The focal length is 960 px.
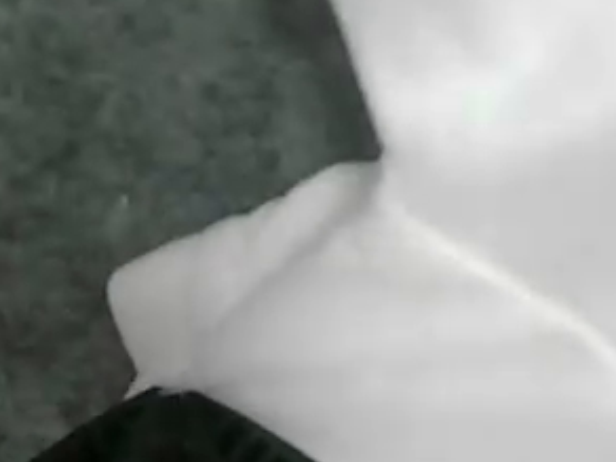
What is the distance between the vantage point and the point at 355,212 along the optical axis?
0.107 meters

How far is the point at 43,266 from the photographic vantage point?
111 millimetres

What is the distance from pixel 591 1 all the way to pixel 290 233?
1.51 inches

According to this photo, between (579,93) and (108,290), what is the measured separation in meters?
0.056

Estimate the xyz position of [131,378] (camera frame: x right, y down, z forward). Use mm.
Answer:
(-22, 19, 119)

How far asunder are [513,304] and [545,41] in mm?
31

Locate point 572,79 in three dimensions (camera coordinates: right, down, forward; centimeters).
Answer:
(2.6, -1.5, 9.8)

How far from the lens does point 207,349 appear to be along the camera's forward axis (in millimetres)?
116

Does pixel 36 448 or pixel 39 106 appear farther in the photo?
pixel 36 448

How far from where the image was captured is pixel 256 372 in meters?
0.118

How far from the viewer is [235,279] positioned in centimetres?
11.1

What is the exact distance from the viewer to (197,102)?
0.100 metres

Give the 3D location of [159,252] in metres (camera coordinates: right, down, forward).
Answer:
(-0.017, 0.002, 0.109)

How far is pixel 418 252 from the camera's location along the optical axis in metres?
0.109

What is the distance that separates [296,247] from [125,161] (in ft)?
0.071

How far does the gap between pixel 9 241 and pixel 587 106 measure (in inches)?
2.54

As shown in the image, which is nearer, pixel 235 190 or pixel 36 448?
pixel 235 190

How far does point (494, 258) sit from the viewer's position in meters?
0.109

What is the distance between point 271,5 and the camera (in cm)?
9.5
